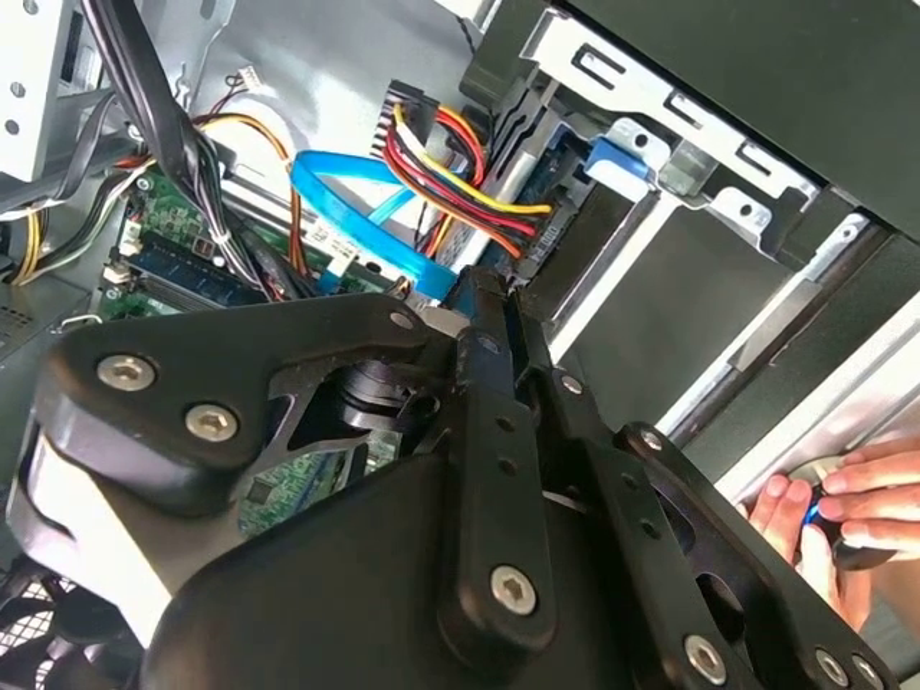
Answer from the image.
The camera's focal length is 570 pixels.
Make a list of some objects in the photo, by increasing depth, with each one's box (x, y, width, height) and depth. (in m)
- blue flat cable: [292, 151, 164, 148], 0.169 m
- black cable bundle: [82, 0, 221, 299], 0.207 m
- black cable bundle: [53, 93, 62, 108], 0.213 m
- blue flat cable: [368, 188, 47, 36], 0.252 m
- black cable bundle: [36, 172, 93, 98], 0.287 m
- black computer fan: [0, 558, 142, 132], 0.307 m

